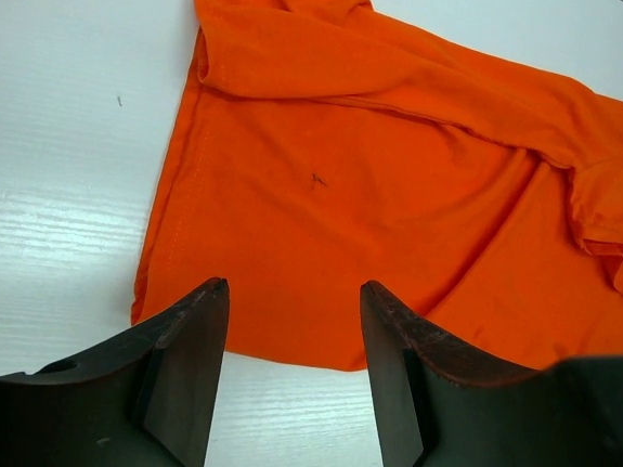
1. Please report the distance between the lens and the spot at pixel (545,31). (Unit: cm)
Maybe 42.7 centimetres.
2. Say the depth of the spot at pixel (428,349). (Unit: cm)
8.3 centimetres from the camera.
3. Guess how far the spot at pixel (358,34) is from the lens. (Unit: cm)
It's about 32.2 centimetres away.
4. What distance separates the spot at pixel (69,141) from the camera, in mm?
Its depth is about 254 millimetres.
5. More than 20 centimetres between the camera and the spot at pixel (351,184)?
Yes
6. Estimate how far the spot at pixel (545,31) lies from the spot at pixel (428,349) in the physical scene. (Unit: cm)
46.4 centimetres
